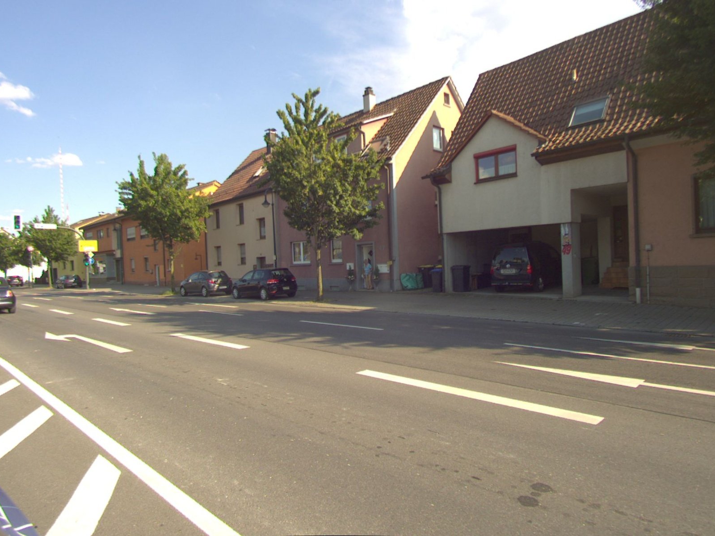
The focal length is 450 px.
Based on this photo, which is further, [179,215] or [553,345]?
[179,215]

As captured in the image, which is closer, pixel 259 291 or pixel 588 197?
pixel 588 197

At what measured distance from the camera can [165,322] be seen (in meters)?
13.3

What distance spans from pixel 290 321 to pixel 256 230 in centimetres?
1656

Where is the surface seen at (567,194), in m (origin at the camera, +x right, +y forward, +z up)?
(6.82, 14.77, 2.35)

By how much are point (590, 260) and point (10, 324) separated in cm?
2076

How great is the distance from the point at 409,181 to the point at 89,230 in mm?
46095

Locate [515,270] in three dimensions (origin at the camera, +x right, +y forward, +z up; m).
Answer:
(5.74, 16.54, -0.10)

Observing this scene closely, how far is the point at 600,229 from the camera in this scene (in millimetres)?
17395

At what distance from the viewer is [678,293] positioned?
1279cm

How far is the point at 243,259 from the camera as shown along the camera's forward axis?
3040 cm

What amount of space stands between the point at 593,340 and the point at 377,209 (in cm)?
1054

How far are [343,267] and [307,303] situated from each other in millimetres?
4557

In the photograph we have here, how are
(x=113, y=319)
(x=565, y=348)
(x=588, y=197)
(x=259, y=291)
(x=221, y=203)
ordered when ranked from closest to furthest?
(x=565, y=348) → (x=113, y=319) → (x=588, y=197) → (x=259, y=291) → (x=221, y=203)

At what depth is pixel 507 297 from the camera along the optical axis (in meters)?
16.2

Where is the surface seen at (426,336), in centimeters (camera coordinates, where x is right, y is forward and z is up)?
(145, 940, -139)

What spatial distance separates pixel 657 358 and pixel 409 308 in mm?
9003

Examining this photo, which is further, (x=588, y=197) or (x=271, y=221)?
(x=271, y=221)

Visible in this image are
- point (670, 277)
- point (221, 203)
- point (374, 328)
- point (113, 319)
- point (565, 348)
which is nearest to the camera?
point (565, 348)

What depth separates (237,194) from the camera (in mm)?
29725

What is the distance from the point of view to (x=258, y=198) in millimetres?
27829

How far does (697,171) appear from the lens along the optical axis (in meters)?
10.3

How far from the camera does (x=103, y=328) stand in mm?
12317
